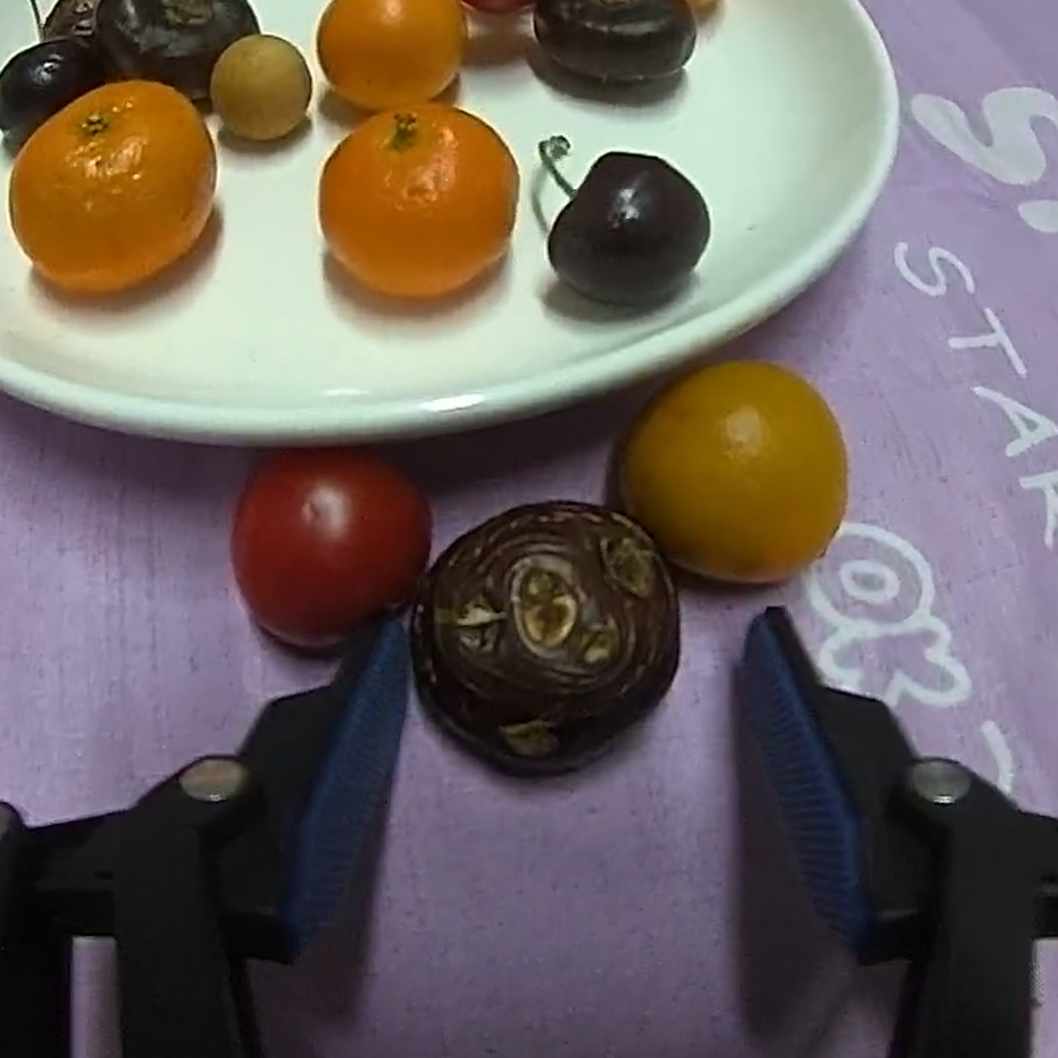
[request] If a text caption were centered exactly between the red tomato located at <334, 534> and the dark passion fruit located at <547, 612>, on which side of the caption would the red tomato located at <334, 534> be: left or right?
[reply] Left
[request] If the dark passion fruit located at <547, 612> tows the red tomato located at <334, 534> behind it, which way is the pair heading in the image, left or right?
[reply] Right
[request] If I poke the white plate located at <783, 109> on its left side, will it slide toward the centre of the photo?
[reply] No
